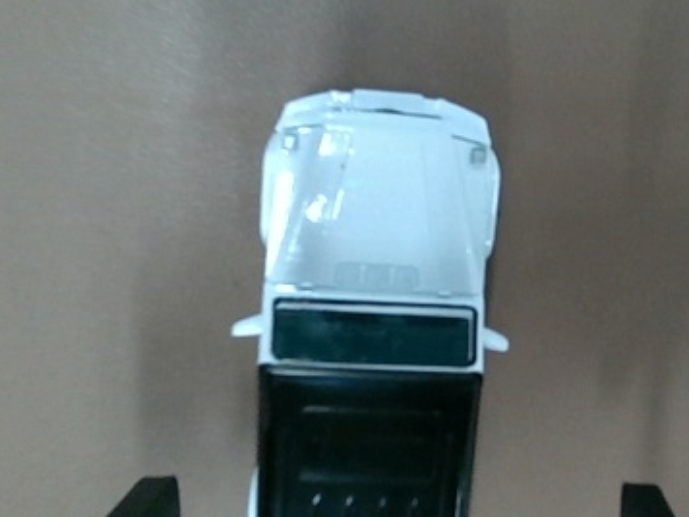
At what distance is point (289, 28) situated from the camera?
178 millimetres

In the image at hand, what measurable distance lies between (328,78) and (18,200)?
7.9 cm

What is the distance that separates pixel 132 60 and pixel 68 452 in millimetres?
101

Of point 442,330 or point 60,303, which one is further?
point 60,303

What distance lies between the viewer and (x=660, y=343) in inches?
7.61

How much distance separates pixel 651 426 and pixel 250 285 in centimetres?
11.5

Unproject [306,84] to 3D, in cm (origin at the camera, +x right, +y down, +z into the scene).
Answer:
(-0.9, -4.2, 18.1)

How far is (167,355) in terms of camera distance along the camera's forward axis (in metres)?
0.199

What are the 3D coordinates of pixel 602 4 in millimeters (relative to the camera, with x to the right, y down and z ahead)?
(62, -62, 172)

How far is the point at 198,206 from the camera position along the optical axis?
189mm

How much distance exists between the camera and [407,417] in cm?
14.3

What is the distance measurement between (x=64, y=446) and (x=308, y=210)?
103 millimetres

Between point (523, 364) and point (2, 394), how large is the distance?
133 mm

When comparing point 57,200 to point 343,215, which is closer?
point 343,215

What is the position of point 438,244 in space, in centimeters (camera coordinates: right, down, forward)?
(1.9, -0.3, 15.0)

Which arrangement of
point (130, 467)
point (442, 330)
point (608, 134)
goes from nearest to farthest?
point (442, 330)
point (608, 134)
point (130, 467)

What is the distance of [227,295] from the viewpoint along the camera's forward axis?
0.195 meters

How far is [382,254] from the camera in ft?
0.487

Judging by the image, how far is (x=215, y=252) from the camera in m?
0.192

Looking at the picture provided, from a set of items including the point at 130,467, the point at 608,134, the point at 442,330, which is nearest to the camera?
the point at 442,330

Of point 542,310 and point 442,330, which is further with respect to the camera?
point 542,310

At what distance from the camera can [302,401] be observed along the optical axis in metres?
0.144

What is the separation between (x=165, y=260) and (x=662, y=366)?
13.3cm
